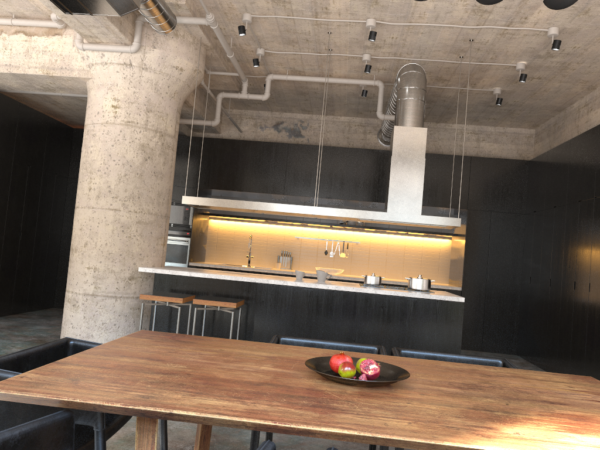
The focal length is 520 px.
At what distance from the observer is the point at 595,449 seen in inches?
60.7

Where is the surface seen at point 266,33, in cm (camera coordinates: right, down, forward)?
(-39, -225, 611)

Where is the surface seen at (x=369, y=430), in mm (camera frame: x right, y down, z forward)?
(204, 604, 1528)

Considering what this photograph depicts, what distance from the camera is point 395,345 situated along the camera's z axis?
5.42 m

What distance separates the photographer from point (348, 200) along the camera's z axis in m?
8.31

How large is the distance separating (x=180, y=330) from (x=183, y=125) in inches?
169

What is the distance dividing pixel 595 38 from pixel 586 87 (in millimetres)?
1567

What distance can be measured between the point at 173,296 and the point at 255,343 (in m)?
2.81

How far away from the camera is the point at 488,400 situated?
200cm

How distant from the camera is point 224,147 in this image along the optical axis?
8520 millimetres

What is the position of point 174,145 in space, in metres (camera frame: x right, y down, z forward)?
(-1.51, -0.96, 6.24)

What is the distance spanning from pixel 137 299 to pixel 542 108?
649cm

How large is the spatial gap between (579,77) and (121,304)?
6.23 metres

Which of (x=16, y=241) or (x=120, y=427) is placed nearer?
(x=120, y=427)

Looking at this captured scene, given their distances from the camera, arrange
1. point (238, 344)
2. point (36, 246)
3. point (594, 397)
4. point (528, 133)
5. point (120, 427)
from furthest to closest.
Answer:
point (528, 133)
point (36, 246)
point (238, 344)
point (120, 427)
point (594, 397)

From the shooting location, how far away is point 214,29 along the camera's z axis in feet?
18.2

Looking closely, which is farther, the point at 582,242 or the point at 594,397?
the point at 582,242

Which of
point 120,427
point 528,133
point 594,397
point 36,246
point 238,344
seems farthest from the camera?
point 528,133

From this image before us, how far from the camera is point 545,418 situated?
1.82 m

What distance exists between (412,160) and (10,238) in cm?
562

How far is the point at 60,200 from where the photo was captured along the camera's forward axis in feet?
28.0

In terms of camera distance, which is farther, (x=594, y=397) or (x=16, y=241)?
(x=16, y=241)

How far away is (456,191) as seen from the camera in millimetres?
8177
